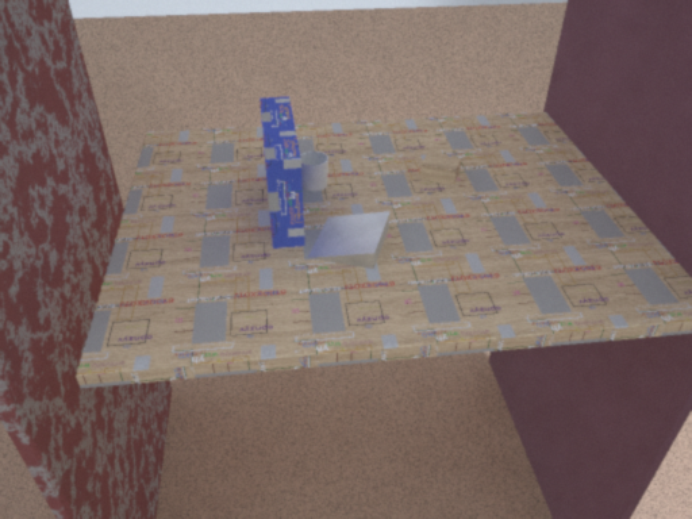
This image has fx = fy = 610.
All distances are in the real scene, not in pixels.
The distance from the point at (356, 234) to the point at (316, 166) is 18.9 centimeters.
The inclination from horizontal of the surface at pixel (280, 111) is 0°.
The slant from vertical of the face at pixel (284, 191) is 0°.
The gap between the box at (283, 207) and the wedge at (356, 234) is 1.4 centimeters.
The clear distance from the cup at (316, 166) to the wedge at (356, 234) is 9.5 centimeters.
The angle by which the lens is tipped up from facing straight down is 52°.
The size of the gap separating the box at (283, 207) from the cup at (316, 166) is 0.9 centimeters.
